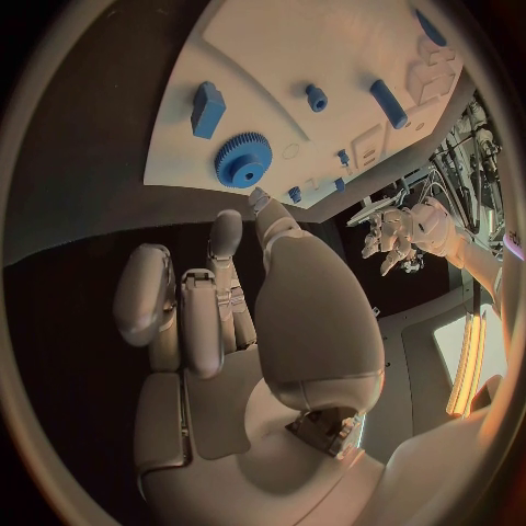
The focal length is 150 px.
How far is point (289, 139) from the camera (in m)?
0.14
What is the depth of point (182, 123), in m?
0.08
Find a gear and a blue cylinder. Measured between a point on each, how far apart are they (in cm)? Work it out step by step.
Gear: pixel (243, 159), depth ≈ 12.2 cm
Blue cylinder: pixel (317, 103), depth ≈ 7.7 cm
Difference across the image ≈ 5.7 cm
Depth difference = 12.2 − 7.7 = 4.5 cm
Total distance = √(difference across the image² + depth difference²) = √(5.7² + 4.5²) = 7.3 cm
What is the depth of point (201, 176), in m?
0.14
